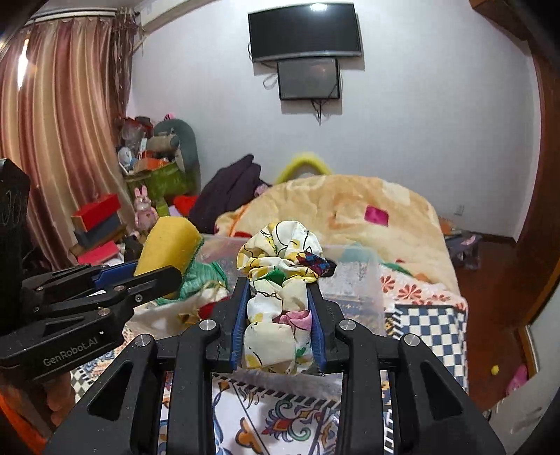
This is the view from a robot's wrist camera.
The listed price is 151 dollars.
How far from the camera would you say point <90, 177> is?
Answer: 123.3 centimeters
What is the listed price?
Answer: The listed price is 151 dollars.
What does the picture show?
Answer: A gripper holds a bunched floral cloth item over a clear bin on a bed in a room with a patterned curtain and a wall-mounted screen.
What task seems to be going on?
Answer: Soft fabric items seem to be being moved into or out of a bin.
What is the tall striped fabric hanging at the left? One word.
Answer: Curtain
